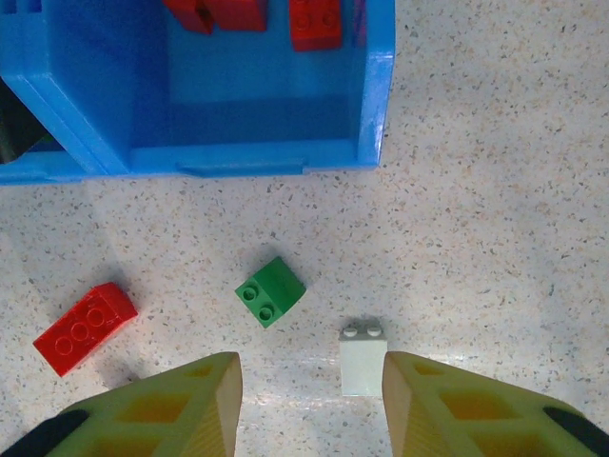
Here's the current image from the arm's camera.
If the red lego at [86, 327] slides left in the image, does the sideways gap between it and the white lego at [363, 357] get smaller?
No.
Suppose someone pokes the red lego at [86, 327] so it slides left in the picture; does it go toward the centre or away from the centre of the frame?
Away from the centre.
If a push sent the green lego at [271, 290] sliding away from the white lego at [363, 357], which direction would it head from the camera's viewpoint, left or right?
Left.
